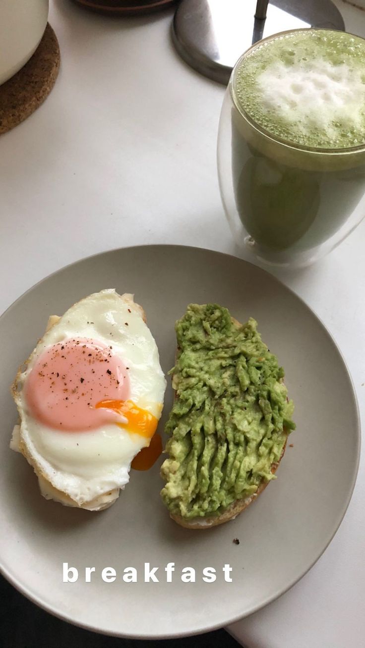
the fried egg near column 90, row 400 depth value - 37.3 cm
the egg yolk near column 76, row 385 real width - 4.8 cm
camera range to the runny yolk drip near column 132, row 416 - 37.3 cm
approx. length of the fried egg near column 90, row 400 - 11.2 cm
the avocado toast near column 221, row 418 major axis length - 10.8 cm
